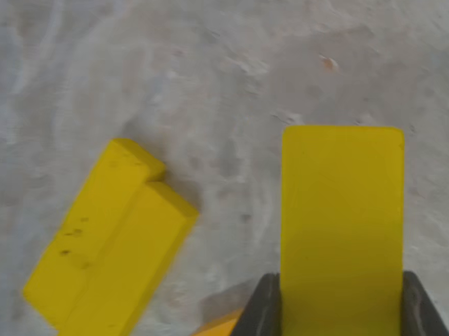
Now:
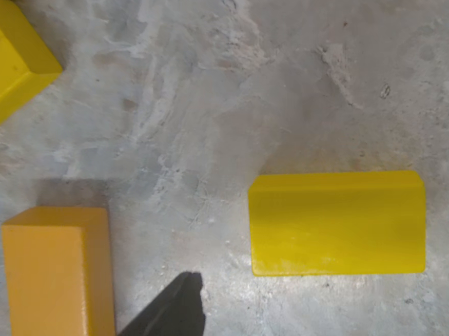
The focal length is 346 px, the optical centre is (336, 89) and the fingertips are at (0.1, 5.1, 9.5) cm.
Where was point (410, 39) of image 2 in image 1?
[412, 88]
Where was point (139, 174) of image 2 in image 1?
[266, 267]
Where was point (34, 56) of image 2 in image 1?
[183, 207]
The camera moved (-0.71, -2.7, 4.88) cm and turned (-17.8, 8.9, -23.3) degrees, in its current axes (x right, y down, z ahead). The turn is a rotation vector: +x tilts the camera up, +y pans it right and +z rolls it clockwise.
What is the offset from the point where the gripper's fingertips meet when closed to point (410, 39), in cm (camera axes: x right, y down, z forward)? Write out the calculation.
Match in image 1: (412, 88)
Lens distortion: small, but non-square pixels can throw off triangulation
Depth by eye ≈ 12.7 cm
Right of the camera = (x - centre x) · depth / focal length = (410 - 336) · 12.7 / 346 = 2.7 cm
Down from the camera = (y - centre y) · depth / focal length = (39 - 89) · 12.7 / 346 = -1.8 cm
Offset = (right, down, depth) - fingertips = (2.7, -1.8, 12.7) - (0.1, 5.1, 9.5) = (2.6, -6.9, 3.2) cm
Is that point where the fingertips would close? no
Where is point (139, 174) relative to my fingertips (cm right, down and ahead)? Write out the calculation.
Match in image 1: (266, 267)
Lens distortion: small, but non-square pixels can throw off triangulation
Depth by eye ≈ 13.3 cm
Right of the camera ≈ -7.6 cm
Down from the camera ≈ 3.0 cm
Offset = (right, down, depth) - fingertips = (-7.6, 3.0, 13.3) - (0.1, 5.1, 9.5) = (-7.7, -2.1, 3.8) cm
Is that point where the fingertips would close? no
